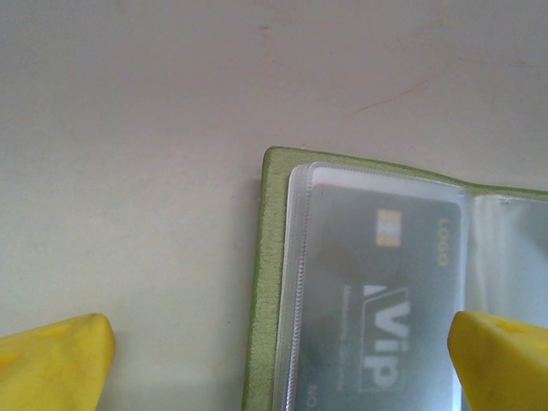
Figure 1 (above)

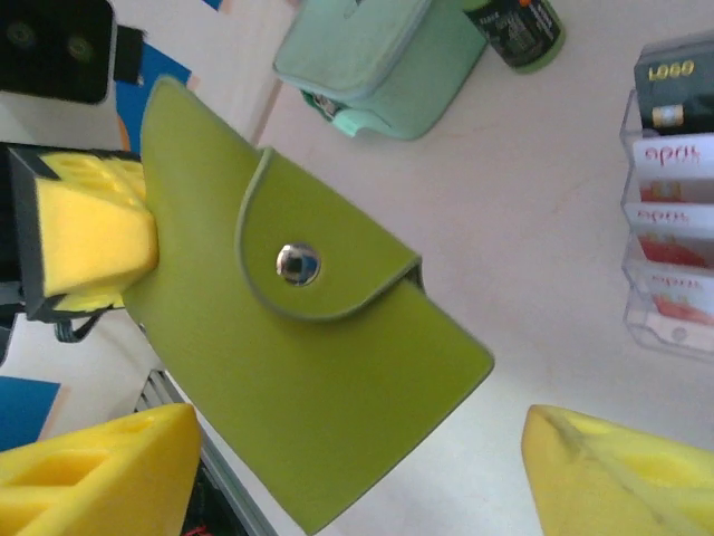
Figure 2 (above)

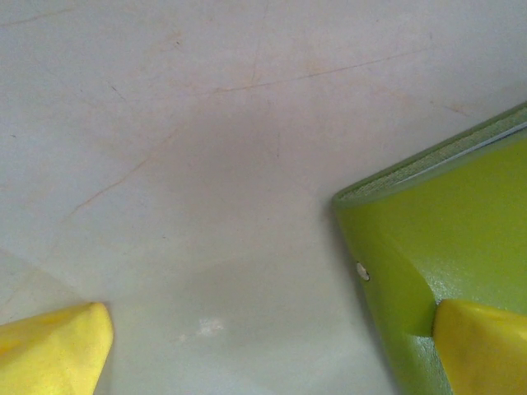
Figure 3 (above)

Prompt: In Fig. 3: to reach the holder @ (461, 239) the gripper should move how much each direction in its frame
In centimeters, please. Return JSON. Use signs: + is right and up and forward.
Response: {"right_cm": 5.3, "up_cm": 2.3, "forward_cm": 0.6}

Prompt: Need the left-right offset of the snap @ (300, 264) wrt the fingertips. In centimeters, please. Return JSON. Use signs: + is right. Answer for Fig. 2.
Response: {"right_cm": -1.4}

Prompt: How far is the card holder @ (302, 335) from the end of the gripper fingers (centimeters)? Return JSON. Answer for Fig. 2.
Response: {"answer_cm": 2.7}

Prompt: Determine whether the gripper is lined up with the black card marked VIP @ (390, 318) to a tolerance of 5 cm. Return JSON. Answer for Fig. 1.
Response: {"answer": true}

